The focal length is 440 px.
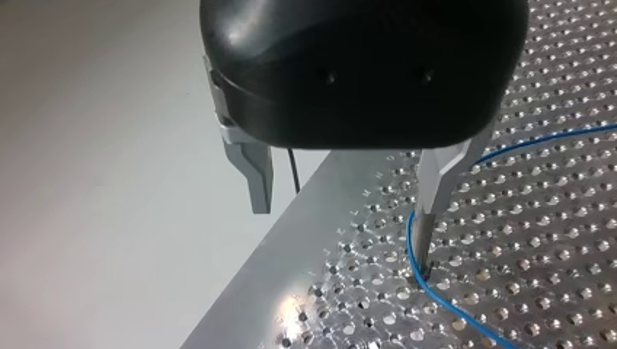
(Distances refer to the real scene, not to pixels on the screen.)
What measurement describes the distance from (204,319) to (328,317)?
3.48 inches

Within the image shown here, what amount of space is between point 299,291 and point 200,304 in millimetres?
770

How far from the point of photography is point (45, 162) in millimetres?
1347

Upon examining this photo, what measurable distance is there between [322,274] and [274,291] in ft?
0.12

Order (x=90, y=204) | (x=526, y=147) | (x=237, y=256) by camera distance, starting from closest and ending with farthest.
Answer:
1. (x=526, y=147)
2. (x=237, y=256)
3. (x=90, y=204)

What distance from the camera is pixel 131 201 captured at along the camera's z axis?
3.981ft

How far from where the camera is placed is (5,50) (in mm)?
1719

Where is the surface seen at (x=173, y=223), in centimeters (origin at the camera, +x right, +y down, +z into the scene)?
(-36.3, 9.1, 115.2)

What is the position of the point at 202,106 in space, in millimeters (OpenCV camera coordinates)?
(-345, -254, 1380)

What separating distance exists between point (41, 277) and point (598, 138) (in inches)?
48.62

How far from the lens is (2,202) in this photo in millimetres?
1282

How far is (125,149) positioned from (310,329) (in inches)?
46.79

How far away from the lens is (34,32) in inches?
69.15

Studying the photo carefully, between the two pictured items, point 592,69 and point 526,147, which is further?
point 592,69

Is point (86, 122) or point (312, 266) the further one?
point (86, 122)

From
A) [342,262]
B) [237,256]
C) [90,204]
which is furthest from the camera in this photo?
[90,204]

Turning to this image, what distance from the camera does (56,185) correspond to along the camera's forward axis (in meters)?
1.29

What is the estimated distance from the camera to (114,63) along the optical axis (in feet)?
5.17

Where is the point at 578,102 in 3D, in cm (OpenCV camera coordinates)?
(22.5, -7.3, 37.8)

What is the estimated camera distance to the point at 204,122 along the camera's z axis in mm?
1339

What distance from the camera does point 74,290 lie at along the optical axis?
1.10 metres

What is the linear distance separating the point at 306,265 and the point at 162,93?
4.177 feet

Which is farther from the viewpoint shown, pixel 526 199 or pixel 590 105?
pixel 590 105
